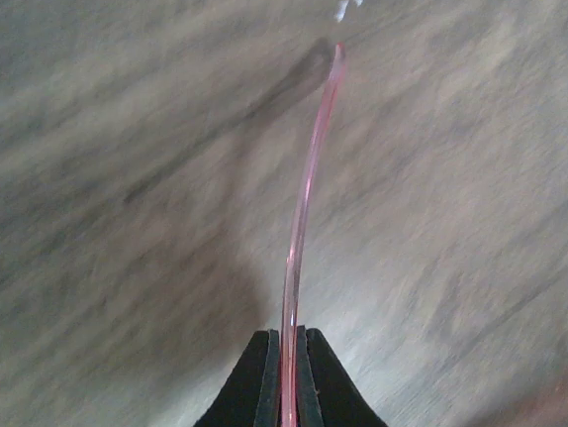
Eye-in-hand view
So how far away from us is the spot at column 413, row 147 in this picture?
It's roughly 12.2 centimetres from the lens.
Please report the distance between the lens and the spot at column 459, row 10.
Depth: 12.4 centimetres.
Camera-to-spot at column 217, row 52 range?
I'd say 10.7 centimetres.
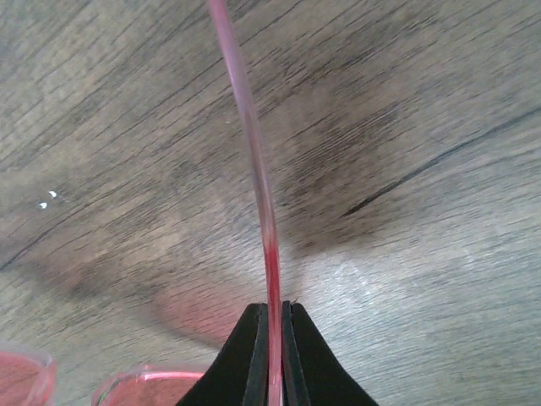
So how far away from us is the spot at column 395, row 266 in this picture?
It's roughly 10.6 centimetres from the lens.
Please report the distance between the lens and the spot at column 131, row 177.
Depth: 11.8 centimetres.
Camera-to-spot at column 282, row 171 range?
I'd say 10.4 centimetres.
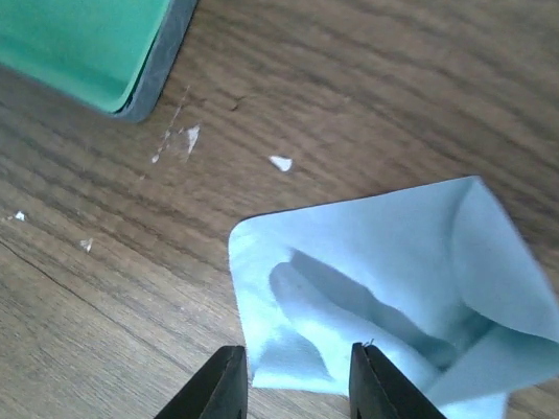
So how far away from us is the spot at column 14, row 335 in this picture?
It's roughly 18.1 centimetres from the lens.
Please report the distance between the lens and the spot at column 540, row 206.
Depth: 13.7 centimetres.
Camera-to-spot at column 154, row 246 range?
I'd say 16.6 centimetres.
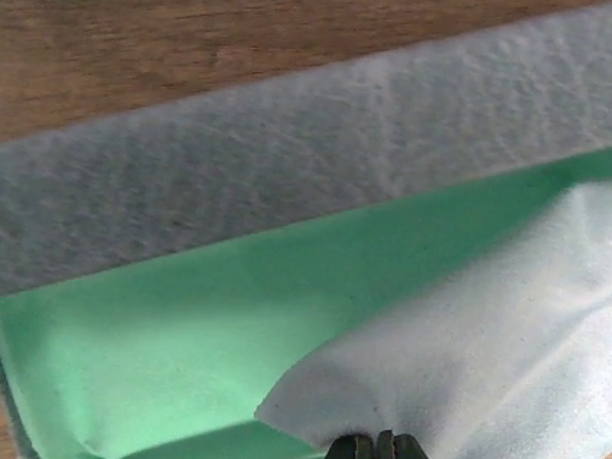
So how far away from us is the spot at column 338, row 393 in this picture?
It's roughly 8.9 centimetres from the lens.
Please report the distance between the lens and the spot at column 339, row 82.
Depth: 6.5 centimetres.
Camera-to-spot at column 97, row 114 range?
I'd say 15.1 centimetres.
